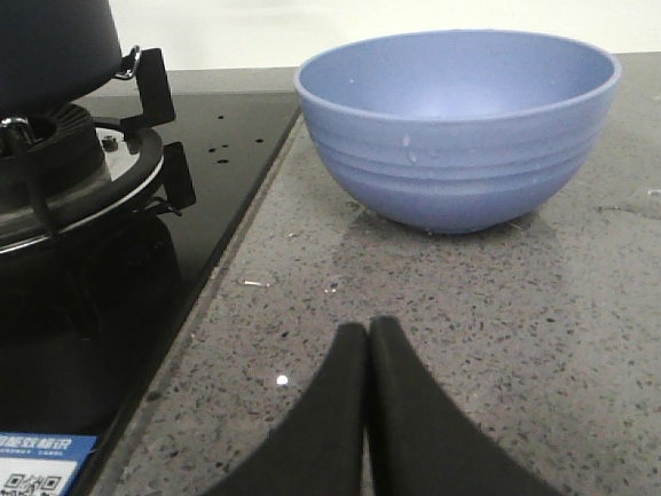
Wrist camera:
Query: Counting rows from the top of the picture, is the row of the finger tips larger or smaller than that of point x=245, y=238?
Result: The row number is larger for the finger tips.
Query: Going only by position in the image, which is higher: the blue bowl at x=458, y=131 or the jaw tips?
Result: The blue bowl at x=458, y=131 is higher in the image.
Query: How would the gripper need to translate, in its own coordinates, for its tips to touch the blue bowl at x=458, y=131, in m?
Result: The move that takes the tool tip to the blue bowl at x=458, y=131, in its own frame, is 0.032 metres to the right, 0.026 metres up and 0.100 metres forward.
